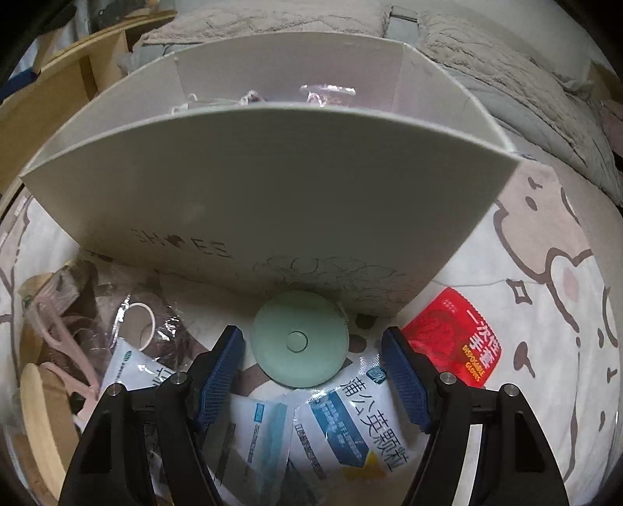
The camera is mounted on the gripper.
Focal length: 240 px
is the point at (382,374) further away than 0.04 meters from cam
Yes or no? yes
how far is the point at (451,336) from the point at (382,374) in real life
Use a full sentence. From the point at (382,374) to the point at (451,336) it is 0.050 meters.
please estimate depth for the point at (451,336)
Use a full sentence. The point at (451,336) sits 0.122 meters from the camera.
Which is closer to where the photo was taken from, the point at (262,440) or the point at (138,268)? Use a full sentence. From the camera's viewpoint, the closer of the point at (262,440) and the point at (138,268) is the point at (262,440).
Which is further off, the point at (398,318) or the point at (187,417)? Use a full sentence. Of the point at (398,318) and the point at (187,417), the more distant from the viewpoint is the point at (398,318).
